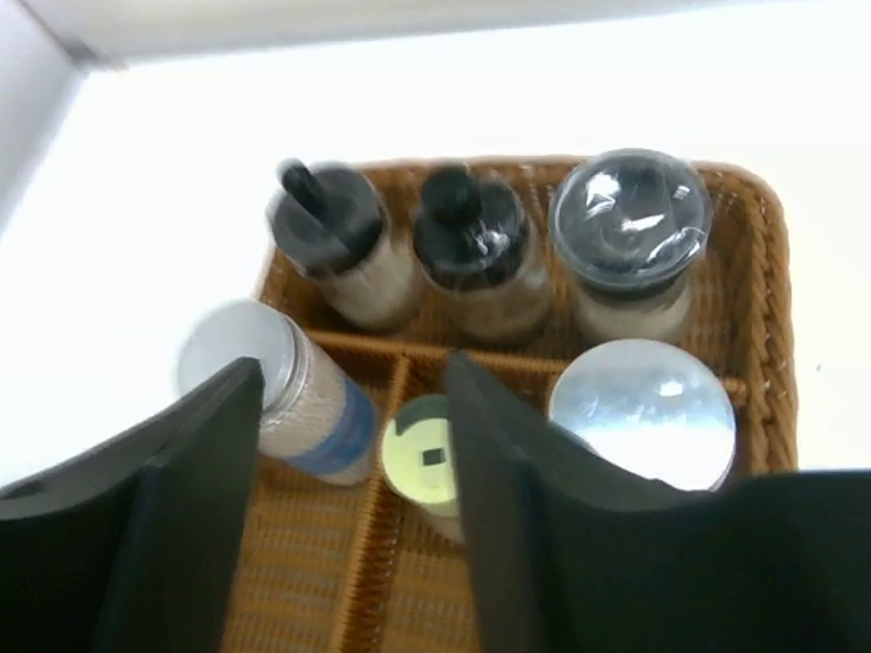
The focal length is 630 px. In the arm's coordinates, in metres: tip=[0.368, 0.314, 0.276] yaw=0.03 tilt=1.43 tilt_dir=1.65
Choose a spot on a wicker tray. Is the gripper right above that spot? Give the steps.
Wicker tray: at (347, 580)
Spot straight below the gripper: (512, 538)
Gap right in the image ≈ -0.075 m
Gap up in the image ≈ -0.024 m
Image right, in the arm's axes = (cos(yaw), sin(yaw)) = (cos(0.03), sin(0.03)) = (1.000, 0.030)
Image up, in the arm's axes = (-sin(yaw), cos(yaw)) = (-0.030, 1.000)
Move = gap right × image right + gap up × image up = -0.075 × (1.000, 0.030) + (-0.024) × (-0.030, 1.000) = (-0.074, -0.026) m
Goal = tip + move = (0.368, 0.314) + (-0.074, -0.026) = (0.294, 0.288) m
Length of the move = √((-0.074)² + (-0.026)²) = 0.078 m
Lined up (within 0.02 m)? 0.078 ≥ 0.02, so no
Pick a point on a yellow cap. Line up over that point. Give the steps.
Yellow cap: at (418, 464)
Spot straight below the gripper: (512, 538)
Gap right in the image ≈ -0.020 m
Gap up in the image ≈ 0.013 m
Image right, in the arm's axes = (cos(yaw), sin(yaw)) = (cos(0.03), sin(0.03)) = (1.000, 0.030)
Image up, in the arm's axes = (-sin(yaw), cos(yaw)) = (-0.030, 1.000)
Move = gap right × image right + gap up × image up = -0.020 × (1.000, 0.030) + 0.013 × (-0.030, 1.000) = (-0.020, 0.012) m
Goal = tip + move = (0.368, 0.314) + (-0.020, 0.012) = (0.348, 0.326) m
Length of the move = √((-0.020)² + 0.012²) = 0.023 m
Already lined up (within 0.02 m)? 0.023 ≥ 0.02, so no
